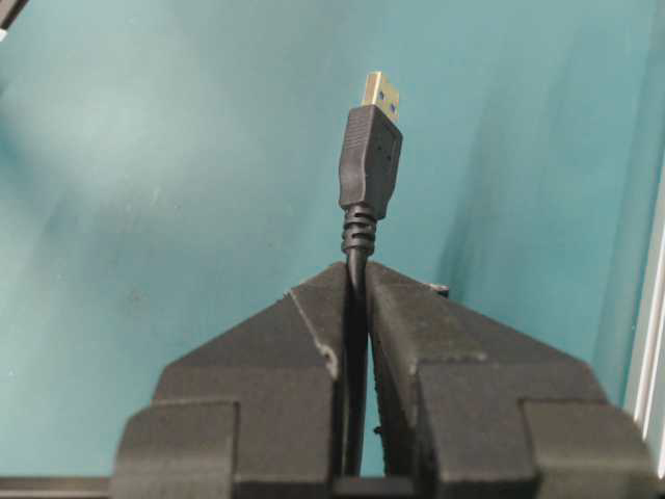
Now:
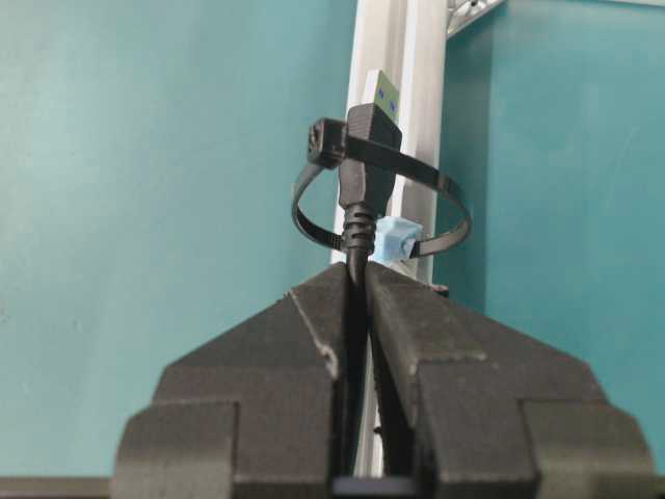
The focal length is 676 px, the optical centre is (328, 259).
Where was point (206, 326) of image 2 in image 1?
hidden
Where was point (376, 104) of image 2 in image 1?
moved
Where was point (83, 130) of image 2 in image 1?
hidden
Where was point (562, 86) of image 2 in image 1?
out of view
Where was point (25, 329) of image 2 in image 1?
hidden
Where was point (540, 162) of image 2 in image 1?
out of view
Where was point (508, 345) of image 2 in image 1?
on the gripper
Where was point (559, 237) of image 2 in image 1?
out of view
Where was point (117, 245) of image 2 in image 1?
hidden
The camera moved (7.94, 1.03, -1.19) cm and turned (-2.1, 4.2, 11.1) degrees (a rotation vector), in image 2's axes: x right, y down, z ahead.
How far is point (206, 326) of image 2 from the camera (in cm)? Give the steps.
Same point in image 1: hidden, so can't triangulate
Estimated depth ≈ 21.0 cm
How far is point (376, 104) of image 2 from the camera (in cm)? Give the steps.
Same point in image 1: it moved, so can't triangulate
Estimated depth ≈ 16.0 cm
